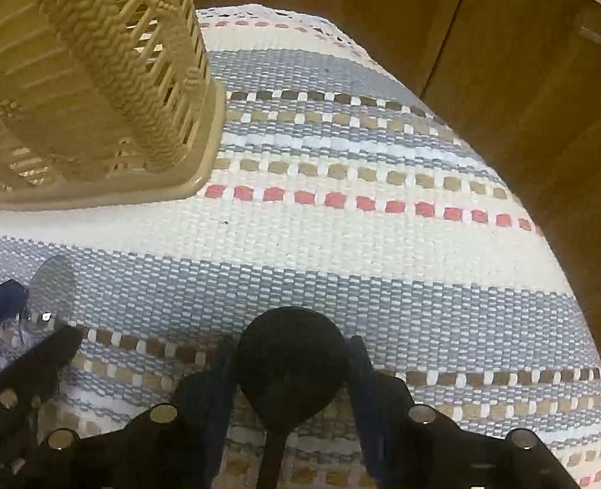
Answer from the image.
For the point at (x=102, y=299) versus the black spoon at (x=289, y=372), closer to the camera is the black spoon at (x=289, y=372).
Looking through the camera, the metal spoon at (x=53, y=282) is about 136 mm away.
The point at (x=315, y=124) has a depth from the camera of 156 mm.
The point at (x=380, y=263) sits 136 mm from the camera.
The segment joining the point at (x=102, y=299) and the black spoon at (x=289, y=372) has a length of 88 mm.
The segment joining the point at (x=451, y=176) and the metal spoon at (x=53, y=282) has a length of 192 mm.
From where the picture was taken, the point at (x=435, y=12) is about 245 mm away.
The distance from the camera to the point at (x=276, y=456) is 108 mm.
